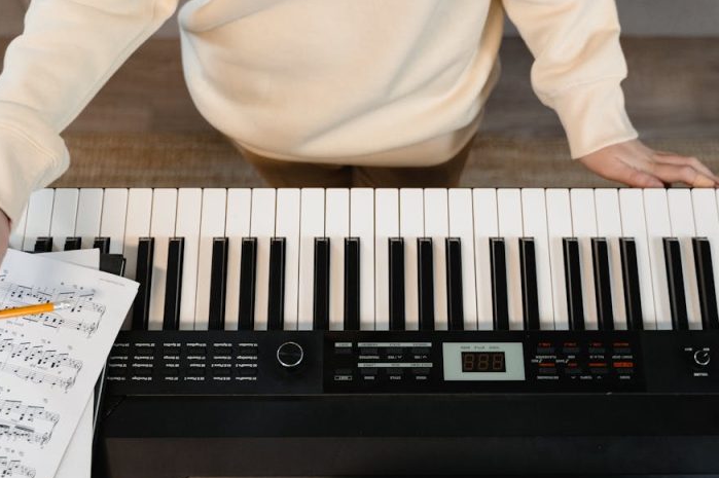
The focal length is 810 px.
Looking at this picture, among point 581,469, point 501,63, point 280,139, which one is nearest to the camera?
point 581,469

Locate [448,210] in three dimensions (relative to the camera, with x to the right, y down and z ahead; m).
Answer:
(0.11, -0.04, 1.03)

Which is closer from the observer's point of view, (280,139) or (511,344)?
(511,344)

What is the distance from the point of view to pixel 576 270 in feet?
3.26

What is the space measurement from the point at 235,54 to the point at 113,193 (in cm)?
24

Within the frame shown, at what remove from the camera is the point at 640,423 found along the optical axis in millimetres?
903

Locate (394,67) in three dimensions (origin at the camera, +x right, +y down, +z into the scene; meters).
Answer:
(0.04, -0.22, 1.01)

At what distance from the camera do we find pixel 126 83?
2000 mm

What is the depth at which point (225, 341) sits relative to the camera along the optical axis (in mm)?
934

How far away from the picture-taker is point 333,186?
147 centimetres

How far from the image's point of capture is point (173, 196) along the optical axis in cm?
102

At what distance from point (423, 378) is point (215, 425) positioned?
0.78 feet

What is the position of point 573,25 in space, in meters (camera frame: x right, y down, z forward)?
(0.28, -0.28, 1.06)

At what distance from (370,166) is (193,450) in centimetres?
61

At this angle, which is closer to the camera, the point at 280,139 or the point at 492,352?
the point at 492,352

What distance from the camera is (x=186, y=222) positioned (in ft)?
3.33

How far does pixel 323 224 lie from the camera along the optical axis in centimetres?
102

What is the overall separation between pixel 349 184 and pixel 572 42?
53 centimetres

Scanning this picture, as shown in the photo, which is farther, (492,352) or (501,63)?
(501,63)

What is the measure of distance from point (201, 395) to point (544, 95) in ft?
2.02

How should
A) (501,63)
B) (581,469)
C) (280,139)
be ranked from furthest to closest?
(501,63)
(280,139)
(581,469)

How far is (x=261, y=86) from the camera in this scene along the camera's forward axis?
1101mm

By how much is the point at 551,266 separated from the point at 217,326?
0.42 meters
